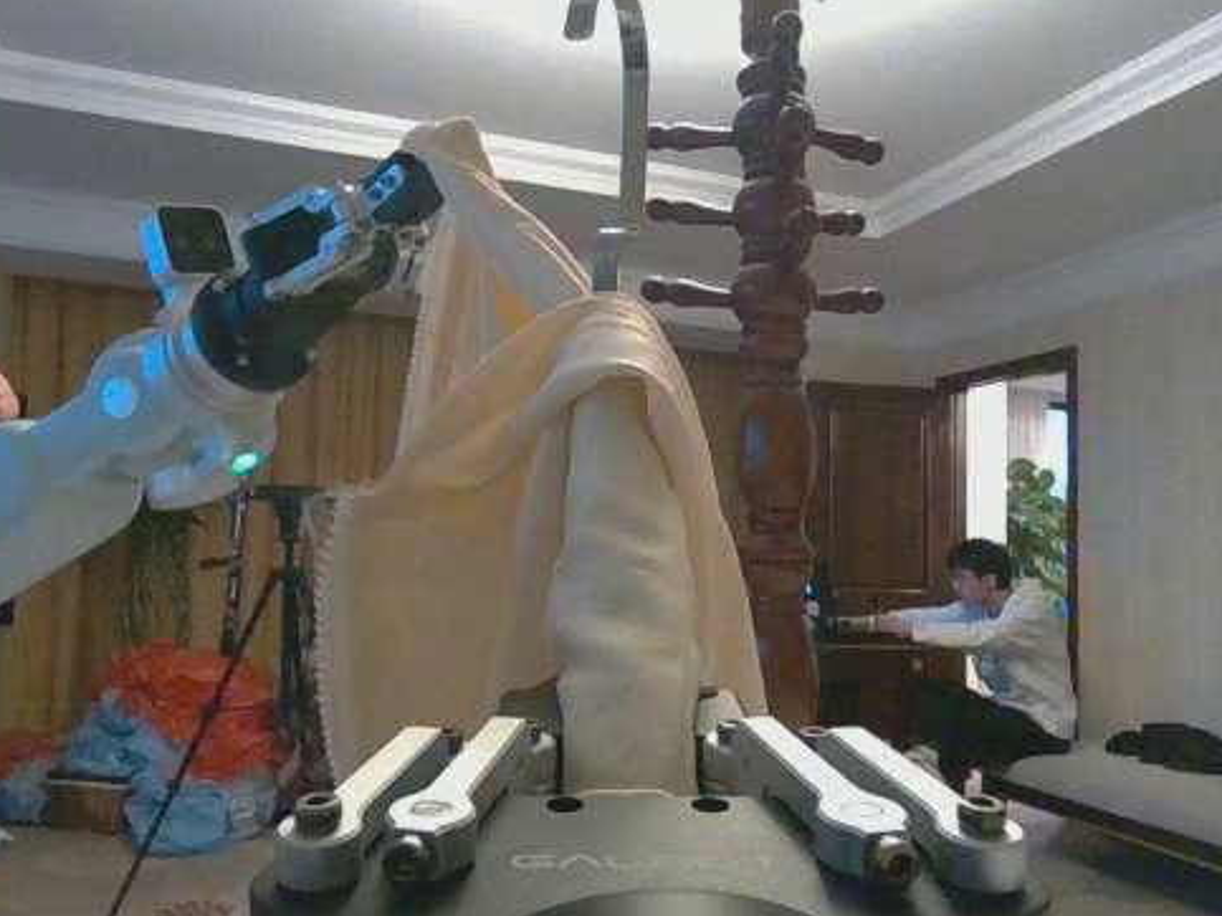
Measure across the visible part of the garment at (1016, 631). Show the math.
Actual span ≈ 41.3 cm
Endpoints: (982, 678), (1046, 590)
Span in the image = √((1046 - 982)² + (678 - 590)²) = 109 px
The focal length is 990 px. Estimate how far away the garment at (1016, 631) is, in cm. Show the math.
Depth = focal length · actual span / span in the image = 990 · 41.3 / 109 = 375.1 cm
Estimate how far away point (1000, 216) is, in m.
4.048
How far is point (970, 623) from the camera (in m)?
3.732
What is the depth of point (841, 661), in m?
3.649
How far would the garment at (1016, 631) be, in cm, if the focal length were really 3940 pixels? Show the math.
Depth = focal length · actual span / span in the image = 3940 · 41.3 / 109 = 1492.9 cm
